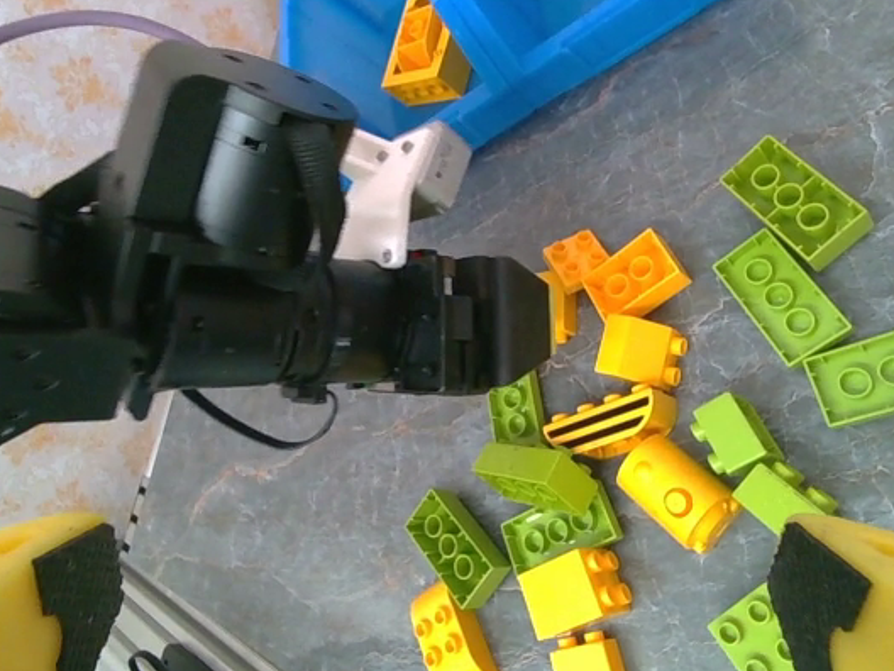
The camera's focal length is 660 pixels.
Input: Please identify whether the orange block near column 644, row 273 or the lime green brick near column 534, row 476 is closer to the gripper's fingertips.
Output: the lime green brick
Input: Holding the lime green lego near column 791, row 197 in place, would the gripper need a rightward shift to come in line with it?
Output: yes
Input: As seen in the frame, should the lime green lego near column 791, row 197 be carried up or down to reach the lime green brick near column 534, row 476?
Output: down
